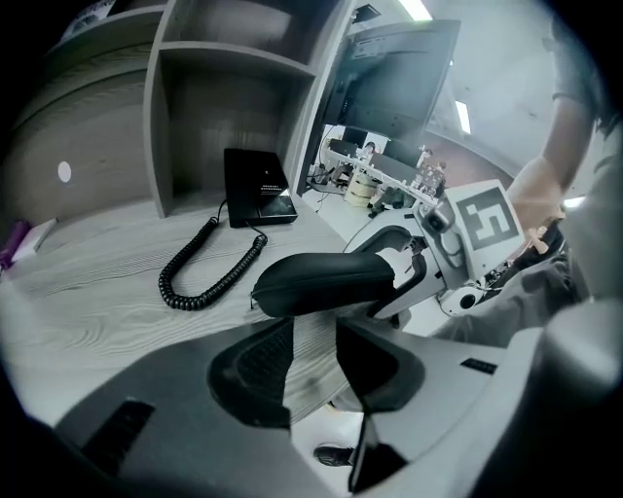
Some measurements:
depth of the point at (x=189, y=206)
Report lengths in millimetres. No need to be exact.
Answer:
233
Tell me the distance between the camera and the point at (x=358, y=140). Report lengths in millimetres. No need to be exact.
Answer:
2400
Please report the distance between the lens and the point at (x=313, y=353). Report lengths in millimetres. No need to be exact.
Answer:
126
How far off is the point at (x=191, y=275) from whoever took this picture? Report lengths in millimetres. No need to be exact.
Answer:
143
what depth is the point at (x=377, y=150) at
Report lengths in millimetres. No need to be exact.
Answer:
2234
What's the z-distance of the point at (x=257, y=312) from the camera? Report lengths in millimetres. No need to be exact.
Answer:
141
